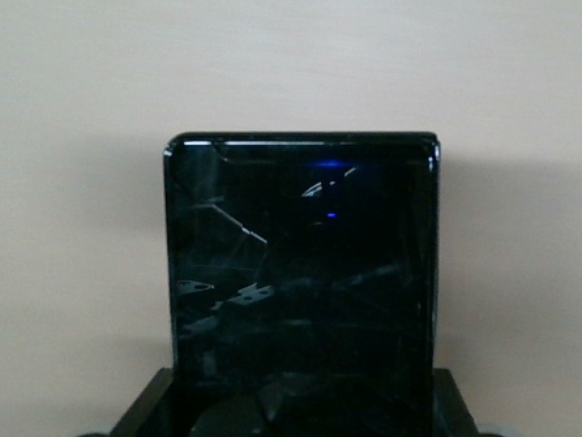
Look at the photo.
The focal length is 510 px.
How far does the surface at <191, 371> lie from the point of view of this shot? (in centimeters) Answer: 13.5 centimeters
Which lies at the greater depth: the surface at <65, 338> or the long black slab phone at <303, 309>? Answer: the surface at <65, 338>
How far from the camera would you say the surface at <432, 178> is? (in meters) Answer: 0.118 meters
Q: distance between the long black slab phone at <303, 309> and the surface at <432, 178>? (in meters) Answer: 0.045 meters
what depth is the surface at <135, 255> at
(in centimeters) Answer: 19.2 centimeters
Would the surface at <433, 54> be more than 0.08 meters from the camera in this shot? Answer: yep
